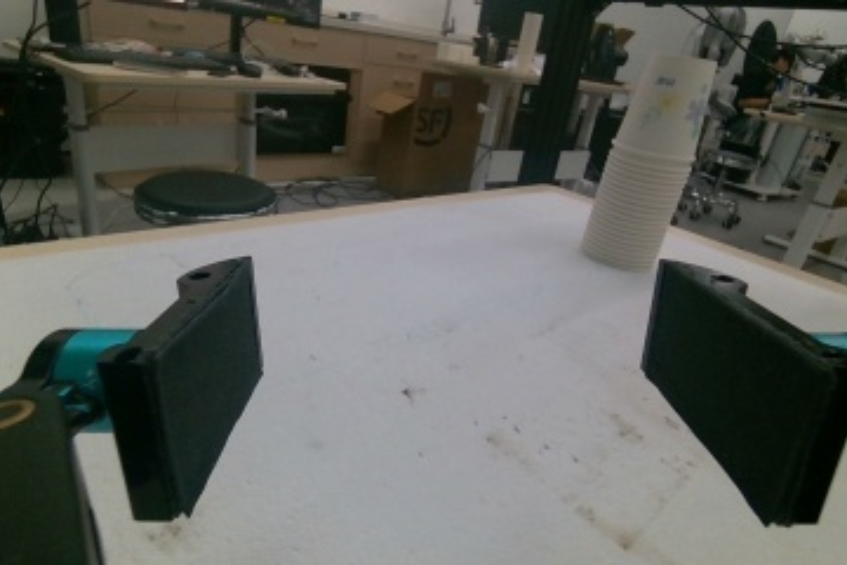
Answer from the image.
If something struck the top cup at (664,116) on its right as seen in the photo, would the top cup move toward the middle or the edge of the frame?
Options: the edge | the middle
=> the middle
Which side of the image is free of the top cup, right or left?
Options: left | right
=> left
